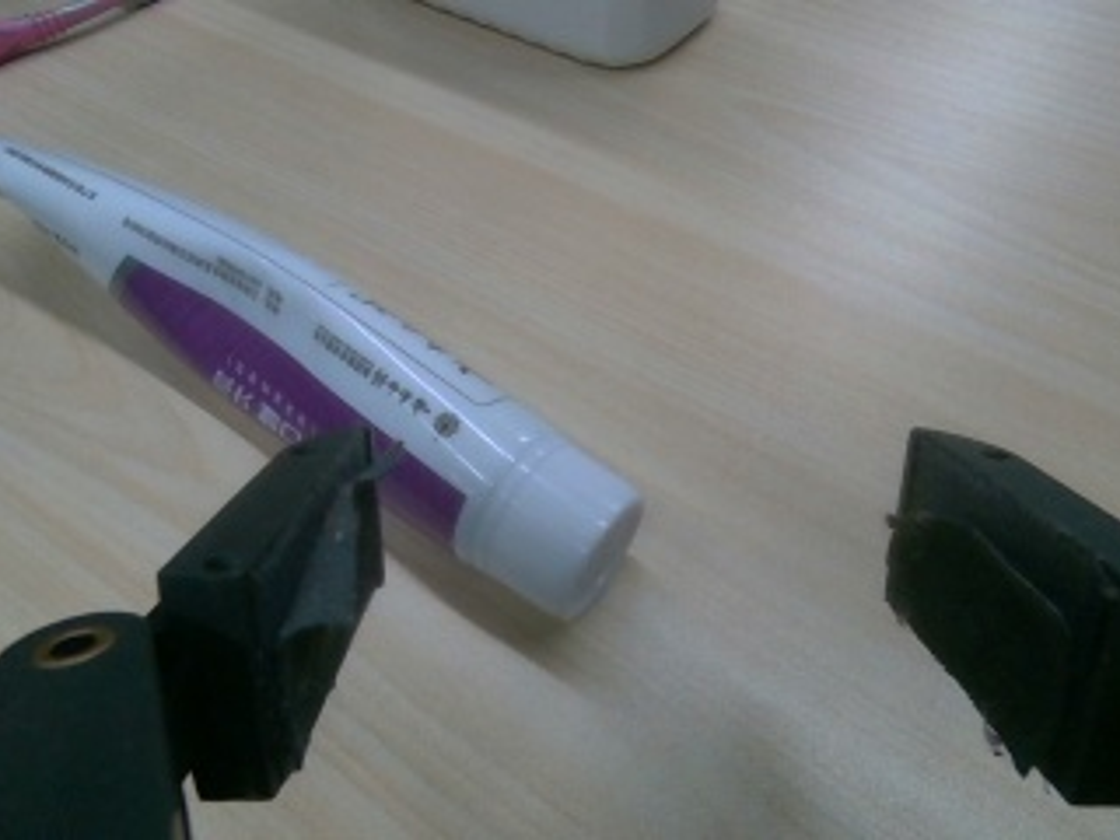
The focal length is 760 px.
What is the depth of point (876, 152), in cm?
23.1
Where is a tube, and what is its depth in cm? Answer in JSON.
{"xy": [313, 358], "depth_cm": 14.9}
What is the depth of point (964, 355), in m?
0.185
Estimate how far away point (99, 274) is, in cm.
17.2
